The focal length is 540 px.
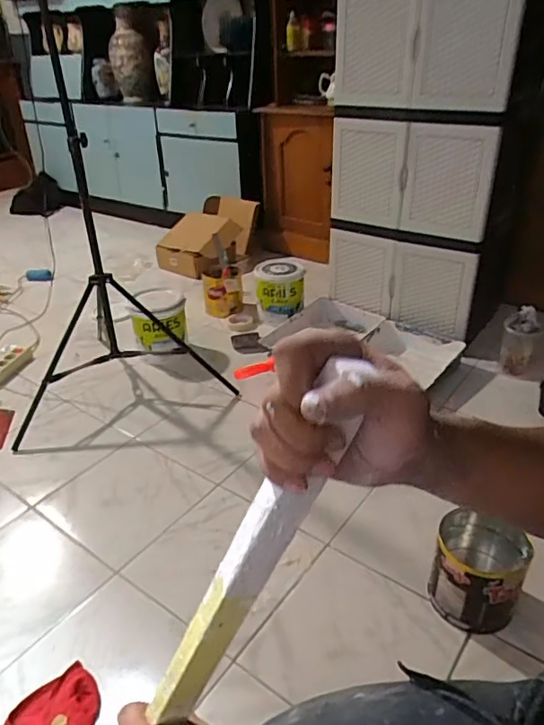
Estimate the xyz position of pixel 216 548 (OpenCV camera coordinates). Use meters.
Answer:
(-0.110, 0.372, 1.071)

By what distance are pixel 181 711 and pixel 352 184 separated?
1584mm

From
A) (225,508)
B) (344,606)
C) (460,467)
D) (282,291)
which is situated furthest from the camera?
(282,291)

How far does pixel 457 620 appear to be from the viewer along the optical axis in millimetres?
942

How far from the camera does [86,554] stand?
3.633ft

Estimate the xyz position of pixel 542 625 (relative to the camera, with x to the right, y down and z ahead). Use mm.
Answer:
(475, 462, 942)

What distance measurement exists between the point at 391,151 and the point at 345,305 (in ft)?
1.804

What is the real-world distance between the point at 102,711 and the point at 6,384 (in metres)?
1.105

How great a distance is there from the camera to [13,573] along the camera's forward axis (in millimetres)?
1074

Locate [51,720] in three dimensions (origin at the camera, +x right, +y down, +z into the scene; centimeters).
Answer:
(-32.8, 53.2, 79.8)

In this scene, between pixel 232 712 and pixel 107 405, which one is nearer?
pixel 232 712

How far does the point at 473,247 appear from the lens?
1637mm

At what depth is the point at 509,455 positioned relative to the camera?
0.381 meters

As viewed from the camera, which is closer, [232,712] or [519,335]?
[232,712]

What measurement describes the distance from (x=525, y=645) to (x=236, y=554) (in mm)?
787

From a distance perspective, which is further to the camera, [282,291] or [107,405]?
[282,291]

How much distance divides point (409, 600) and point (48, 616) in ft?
2.229

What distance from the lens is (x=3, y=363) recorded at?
170.8 centimetres

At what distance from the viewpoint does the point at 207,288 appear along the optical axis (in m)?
2.010

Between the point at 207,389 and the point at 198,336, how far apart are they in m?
0.326

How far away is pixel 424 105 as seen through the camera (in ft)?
4.805

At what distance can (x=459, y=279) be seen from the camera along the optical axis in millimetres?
1725

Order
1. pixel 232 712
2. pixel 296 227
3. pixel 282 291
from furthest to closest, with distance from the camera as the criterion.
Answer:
pixel 296 227
pixel 282 291
pixel 232 712
